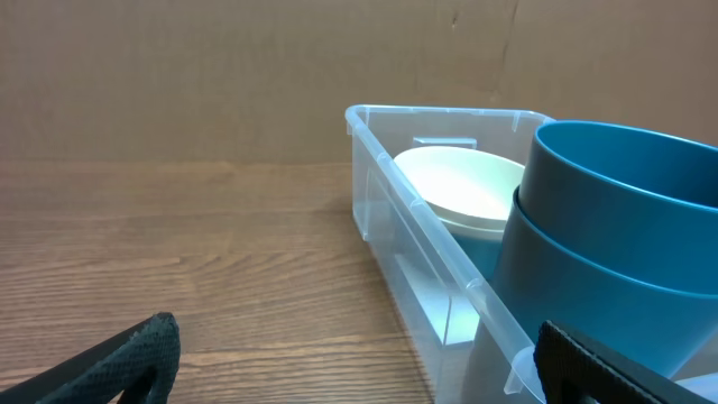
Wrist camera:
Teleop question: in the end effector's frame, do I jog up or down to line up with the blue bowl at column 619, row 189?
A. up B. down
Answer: A
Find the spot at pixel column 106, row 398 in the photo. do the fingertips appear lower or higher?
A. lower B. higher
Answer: B
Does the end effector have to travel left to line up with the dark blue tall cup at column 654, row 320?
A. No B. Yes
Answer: A
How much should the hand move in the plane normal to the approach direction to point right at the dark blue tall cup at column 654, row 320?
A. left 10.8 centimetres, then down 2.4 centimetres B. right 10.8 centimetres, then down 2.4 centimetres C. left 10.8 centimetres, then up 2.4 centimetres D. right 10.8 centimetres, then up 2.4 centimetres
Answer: B
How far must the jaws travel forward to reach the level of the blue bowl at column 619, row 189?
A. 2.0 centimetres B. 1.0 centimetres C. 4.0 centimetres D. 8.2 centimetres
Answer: C
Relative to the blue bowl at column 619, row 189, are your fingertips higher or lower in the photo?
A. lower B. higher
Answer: A
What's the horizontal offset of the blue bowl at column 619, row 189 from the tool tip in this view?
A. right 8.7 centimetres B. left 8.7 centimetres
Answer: A
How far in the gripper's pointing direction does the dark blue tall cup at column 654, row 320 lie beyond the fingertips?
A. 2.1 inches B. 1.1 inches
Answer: B
